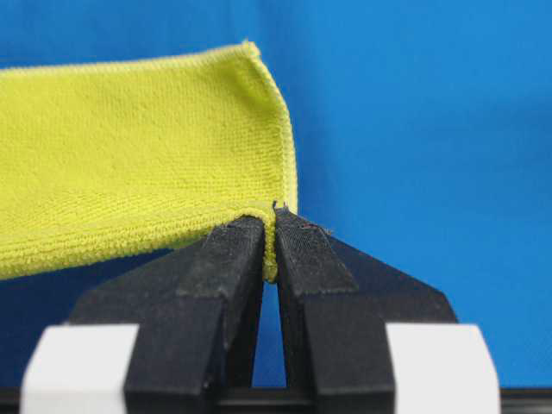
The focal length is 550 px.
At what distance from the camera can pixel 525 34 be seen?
0.683 feet

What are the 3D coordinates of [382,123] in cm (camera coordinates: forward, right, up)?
(20.2, 4.3, 2.9)

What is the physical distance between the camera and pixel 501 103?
0.662ft

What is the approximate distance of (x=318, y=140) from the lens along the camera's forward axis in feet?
0.661

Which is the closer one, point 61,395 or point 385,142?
point 61,395

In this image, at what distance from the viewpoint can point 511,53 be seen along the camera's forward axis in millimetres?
207

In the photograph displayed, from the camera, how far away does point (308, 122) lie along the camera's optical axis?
0.668ft

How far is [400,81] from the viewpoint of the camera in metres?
0.206

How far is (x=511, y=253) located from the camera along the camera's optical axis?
0.187 metres

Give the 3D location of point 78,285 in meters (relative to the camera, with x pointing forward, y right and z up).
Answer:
(0.192, -0.065, -0.029)

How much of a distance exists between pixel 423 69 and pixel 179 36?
9.5 cm

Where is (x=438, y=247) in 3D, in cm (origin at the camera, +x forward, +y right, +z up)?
(18.8, 5.9, -1.5)

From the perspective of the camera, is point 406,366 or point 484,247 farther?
point 484,247

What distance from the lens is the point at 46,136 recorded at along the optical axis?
7.61 inches

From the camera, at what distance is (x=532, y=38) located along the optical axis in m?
0.208

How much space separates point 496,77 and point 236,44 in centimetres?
9.9

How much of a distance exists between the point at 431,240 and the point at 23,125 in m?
0.149

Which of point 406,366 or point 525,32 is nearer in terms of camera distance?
point 406,366

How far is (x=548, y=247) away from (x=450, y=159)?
0.145ft

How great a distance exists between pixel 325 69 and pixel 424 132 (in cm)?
4.4
